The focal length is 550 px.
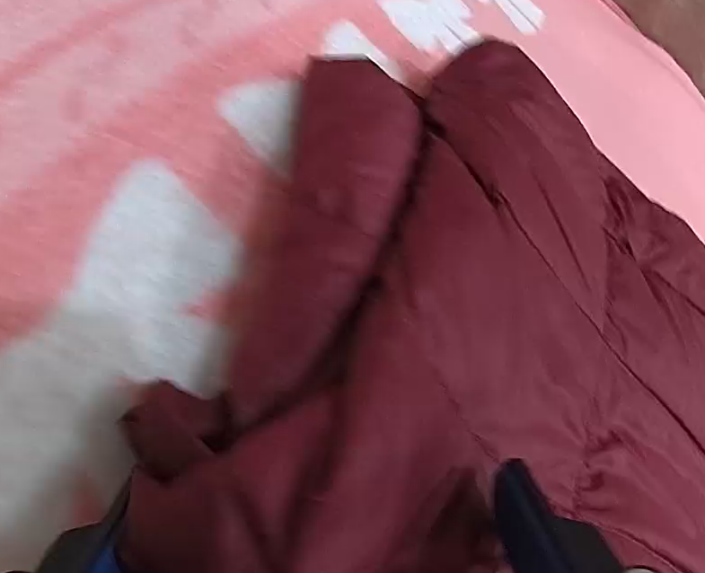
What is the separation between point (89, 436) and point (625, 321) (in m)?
0.18

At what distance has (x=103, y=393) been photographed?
4.99 inches

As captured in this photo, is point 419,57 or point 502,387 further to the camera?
point 419,57

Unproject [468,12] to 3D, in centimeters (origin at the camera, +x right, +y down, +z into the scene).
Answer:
(8.6, -20.3, 37.0)

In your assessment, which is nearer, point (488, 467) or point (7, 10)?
point (488, 467)

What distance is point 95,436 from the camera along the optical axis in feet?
0.40

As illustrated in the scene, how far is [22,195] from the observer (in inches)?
5.42

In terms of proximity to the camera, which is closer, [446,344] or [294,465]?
[294,465]

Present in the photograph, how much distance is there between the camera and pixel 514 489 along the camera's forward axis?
10.3 cm

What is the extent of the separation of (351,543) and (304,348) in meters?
0.05

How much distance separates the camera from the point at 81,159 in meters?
0.15

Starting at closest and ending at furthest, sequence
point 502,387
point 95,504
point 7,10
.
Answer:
point 95,504 < point 502,387 < point 7,10

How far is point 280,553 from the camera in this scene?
9.1 cm

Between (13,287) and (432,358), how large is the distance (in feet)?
0.35

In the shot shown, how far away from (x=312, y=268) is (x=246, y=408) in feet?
0.13

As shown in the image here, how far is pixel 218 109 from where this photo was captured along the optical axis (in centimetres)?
19.1

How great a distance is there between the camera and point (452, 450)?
121 mm

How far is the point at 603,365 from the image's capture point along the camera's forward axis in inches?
6.82

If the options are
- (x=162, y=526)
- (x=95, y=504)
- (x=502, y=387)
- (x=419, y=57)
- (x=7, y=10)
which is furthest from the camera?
(x=419, y=57)

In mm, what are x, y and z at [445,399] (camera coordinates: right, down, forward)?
(22, 26, 127)

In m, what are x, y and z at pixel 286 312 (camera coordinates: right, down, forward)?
(-0.016, 0.006, 0.134)

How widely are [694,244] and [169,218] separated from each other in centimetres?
25.2

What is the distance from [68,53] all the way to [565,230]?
188 millimetres
